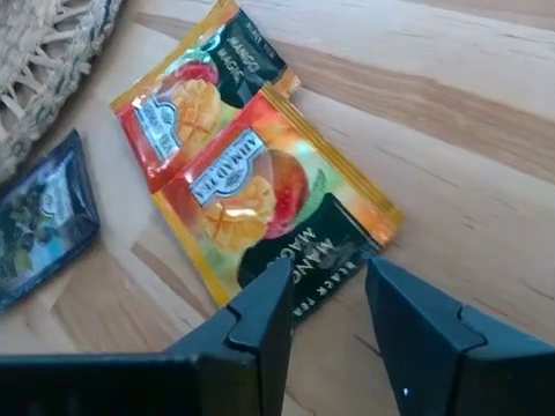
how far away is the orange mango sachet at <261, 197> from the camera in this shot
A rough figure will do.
5 inches

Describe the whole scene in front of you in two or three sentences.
Two colourful mango black tea sachets lie overlapping on a light wooden surface, with a dark blue sachet off to the left. Part of a pale woven item shows in the top left corner. The dark jaws of my gripper reach in from the bottom.

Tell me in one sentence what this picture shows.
It shows my dark gripper jaws near some tea sachets on a wooden surface, with part of a woven item at the corner.

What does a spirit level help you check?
It helps you check whether a surface is perfectly horizontal or vertical.

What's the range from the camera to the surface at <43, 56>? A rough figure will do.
9 inches

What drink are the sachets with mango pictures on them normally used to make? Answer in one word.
Tea

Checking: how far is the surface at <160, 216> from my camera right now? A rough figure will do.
6 inches

